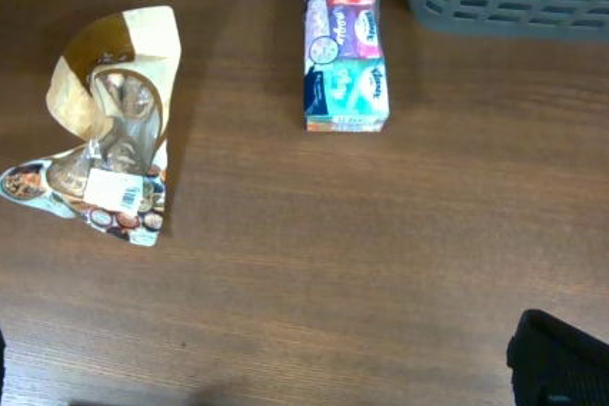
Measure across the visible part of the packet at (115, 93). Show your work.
True size ≈ 19.8 cm
Endpoints: (72, 217), (146, 8)
Apparent size = √((146 − 72)² + (217 − 8)²) = 222 px
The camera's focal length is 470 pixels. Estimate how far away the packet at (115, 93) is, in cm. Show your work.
Distance = focal length × true size / apparent size = 470 × 19.8 / 222 = 41.9 cm
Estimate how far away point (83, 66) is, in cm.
41.8
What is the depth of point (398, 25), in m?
0.473
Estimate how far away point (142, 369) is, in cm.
41.4
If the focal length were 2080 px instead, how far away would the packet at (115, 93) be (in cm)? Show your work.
Distance = focal length × true size / apparent size = 2080 × 19.8 / 222 = 185.5 cm
